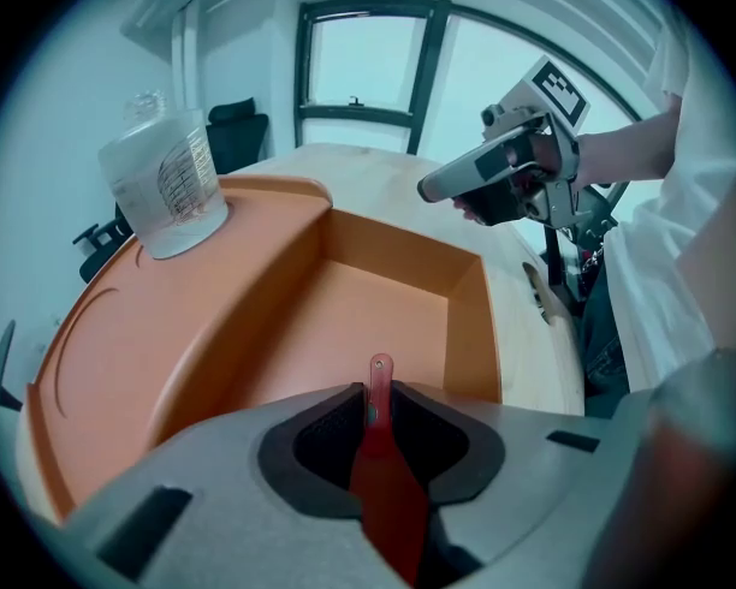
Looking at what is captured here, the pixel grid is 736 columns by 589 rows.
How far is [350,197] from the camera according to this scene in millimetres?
291

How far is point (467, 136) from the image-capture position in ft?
2.921

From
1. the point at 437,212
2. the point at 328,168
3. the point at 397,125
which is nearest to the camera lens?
the point at 437,212

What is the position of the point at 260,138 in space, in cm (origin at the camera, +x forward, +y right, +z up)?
(84.6, -69.0, 99.3)

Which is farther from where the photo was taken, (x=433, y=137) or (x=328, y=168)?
(x=433, y=137)

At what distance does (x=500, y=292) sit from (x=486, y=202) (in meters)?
0.114

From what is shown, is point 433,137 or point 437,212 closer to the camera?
point 437,212

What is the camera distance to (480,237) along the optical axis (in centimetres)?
27.5

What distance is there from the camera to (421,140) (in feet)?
3.315

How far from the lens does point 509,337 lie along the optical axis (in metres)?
0.158

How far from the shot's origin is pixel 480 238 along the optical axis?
10.70 inches

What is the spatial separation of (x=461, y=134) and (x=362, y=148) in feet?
2.768

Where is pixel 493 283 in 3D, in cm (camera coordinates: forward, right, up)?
(20.6, 16.2, 1.5)

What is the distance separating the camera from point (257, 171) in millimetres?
370

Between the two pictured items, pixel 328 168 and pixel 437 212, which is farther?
pixel 328 168

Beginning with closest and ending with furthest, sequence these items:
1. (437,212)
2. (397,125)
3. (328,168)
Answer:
(437,212), (328,168), (397,125)

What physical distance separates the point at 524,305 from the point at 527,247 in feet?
0.721

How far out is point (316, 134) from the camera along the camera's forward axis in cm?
113.3

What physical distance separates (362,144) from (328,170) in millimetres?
1113

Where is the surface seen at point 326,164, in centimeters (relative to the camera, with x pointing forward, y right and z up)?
(42.7, -11.4, 35.6)

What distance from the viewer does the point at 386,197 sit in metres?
0.309

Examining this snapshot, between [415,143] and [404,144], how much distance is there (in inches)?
4.39

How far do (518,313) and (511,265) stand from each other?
0.345ft
